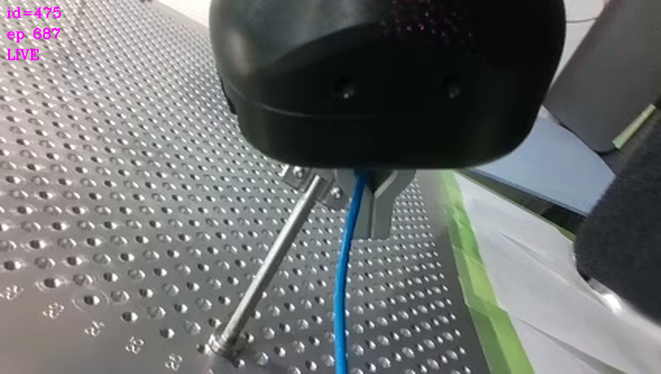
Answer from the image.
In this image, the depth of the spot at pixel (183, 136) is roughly 43 cm.
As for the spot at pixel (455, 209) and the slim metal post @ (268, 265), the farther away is the spot at pixel (455, 209).
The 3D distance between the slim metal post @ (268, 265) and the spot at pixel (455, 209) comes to 47 cm.
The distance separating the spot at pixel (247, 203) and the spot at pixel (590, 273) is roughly 64 cm.
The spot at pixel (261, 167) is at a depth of 46 cm.
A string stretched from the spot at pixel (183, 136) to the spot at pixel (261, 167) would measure 8 cm.
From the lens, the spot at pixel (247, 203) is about 39 cm away.
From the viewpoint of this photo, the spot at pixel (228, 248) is 33 cm away.
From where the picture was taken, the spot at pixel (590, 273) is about 79 cm away.
